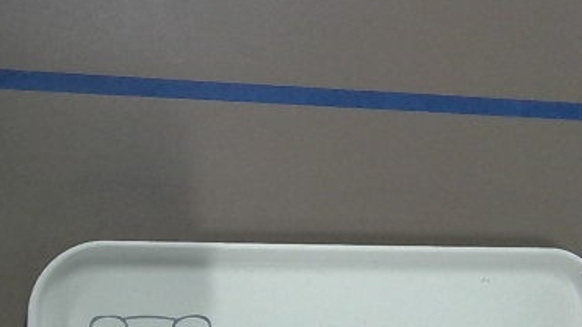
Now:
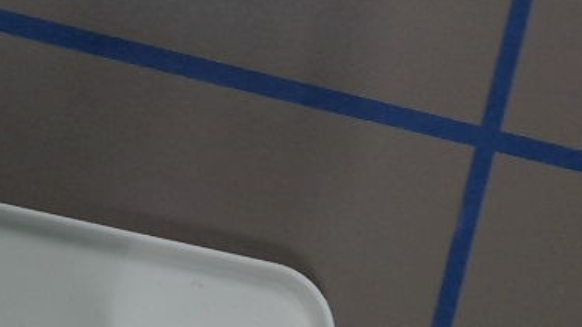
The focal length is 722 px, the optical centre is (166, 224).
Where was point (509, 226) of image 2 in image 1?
out of view
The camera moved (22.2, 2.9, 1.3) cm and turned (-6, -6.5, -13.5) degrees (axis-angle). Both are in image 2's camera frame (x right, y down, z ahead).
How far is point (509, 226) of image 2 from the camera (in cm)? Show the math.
Same point in image 1: out of view, so can't triangulate
Depth ≈ 35.8 cm
